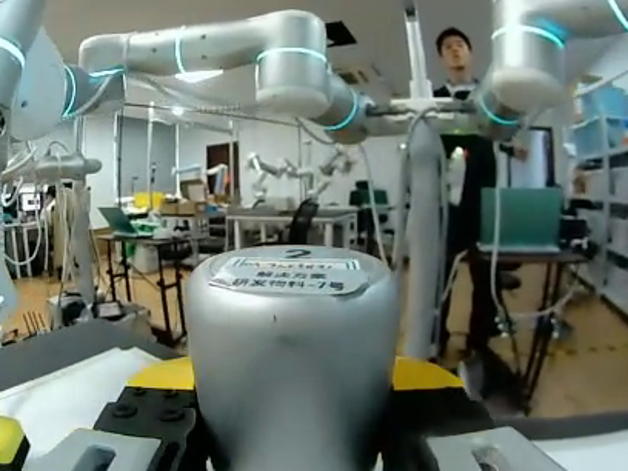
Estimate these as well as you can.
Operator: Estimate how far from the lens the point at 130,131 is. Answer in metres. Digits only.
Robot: 4.17
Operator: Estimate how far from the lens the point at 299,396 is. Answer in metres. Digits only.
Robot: 0.06
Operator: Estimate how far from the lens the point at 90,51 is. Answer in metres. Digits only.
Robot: 0.43
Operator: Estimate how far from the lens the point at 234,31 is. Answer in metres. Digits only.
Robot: 0.47
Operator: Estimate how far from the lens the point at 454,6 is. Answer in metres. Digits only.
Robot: 2.13
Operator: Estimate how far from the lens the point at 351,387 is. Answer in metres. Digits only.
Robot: 0.07
